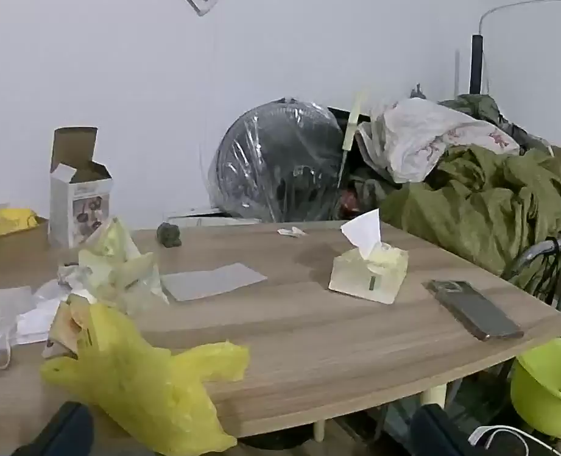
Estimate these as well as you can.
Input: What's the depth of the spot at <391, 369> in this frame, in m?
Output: Roughly 0.331 m.
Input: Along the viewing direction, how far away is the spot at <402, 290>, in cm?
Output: Roughly 52.1 cm.
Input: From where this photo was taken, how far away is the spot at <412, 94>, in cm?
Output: Roughly 155.0 cm.
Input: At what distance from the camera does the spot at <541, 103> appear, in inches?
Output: Roughly 61.8 in.
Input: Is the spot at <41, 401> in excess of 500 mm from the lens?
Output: No.
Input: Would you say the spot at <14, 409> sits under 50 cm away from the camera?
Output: Yes.
